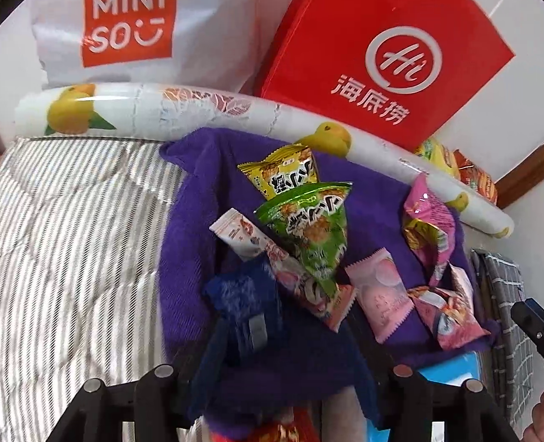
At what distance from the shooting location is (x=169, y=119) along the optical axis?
19.7cm

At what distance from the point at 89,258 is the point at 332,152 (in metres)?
0.23

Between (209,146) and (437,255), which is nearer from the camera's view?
(209,146)

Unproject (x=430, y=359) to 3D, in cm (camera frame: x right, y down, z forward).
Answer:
(13.0, 10.9, 15.6)

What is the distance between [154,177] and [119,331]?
0.13 m

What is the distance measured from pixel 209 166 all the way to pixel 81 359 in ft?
0.56

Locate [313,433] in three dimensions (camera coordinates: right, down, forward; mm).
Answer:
(27, 143, 127)

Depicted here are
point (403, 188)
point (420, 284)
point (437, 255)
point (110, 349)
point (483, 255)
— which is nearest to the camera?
point (110, 349)

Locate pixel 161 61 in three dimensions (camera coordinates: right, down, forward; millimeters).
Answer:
(-94, -139, 173)

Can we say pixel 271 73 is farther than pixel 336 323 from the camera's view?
Yes

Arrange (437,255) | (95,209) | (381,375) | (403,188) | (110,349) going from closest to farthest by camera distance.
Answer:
(381,375) → (110,349) → (95,209) → (437,255) → (403,188)

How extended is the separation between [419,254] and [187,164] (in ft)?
0.87

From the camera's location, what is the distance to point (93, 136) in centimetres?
19.9

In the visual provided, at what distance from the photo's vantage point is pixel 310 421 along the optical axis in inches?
5.33

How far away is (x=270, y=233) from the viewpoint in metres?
0.20

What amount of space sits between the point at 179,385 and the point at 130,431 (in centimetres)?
11.2

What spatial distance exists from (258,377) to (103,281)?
0.13 metres

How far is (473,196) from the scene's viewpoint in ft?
1.06

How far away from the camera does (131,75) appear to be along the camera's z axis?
17.5 centimetres

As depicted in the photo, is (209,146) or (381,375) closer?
(381,375)

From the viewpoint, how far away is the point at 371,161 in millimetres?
257

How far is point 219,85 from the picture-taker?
22.6 centimetres

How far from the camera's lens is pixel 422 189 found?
0.25 m
